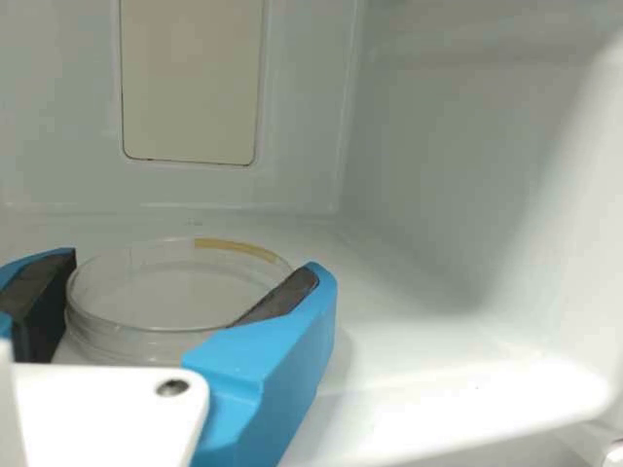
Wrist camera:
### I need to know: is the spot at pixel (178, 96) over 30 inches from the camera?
No.

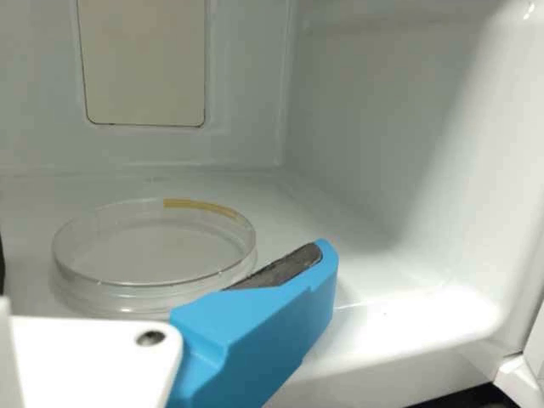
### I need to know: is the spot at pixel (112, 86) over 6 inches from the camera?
Yes.

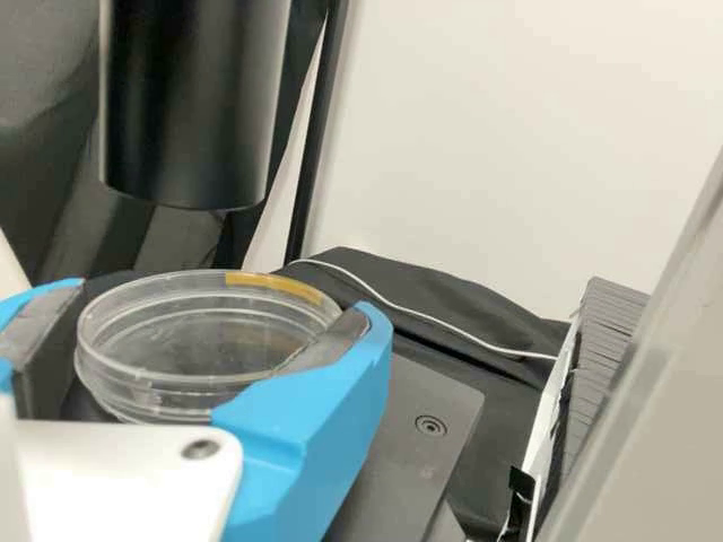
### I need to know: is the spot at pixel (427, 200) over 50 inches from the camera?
No.

